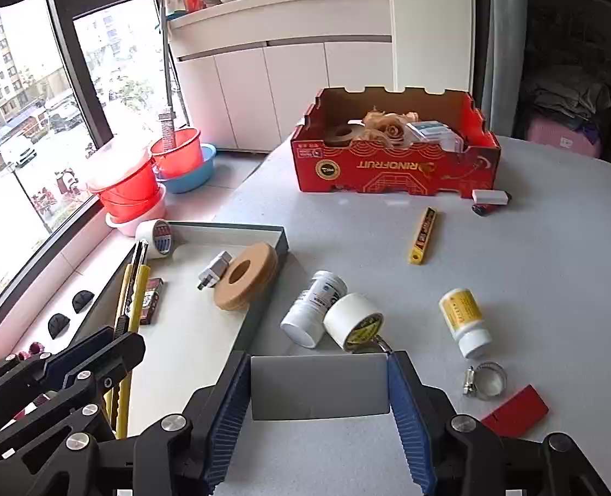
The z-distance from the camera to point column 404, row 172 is 44.5 centimetres.
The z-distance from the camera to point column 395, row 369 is 10.6 centimetres.
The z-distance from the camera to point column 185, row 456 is 6.5 centimetres.
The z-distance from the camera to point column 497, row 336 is 28.6 centimetres.
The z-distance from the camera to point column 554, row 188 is 44.0 centimetres.
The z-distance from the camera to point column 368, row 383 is 11.5 centimetres.
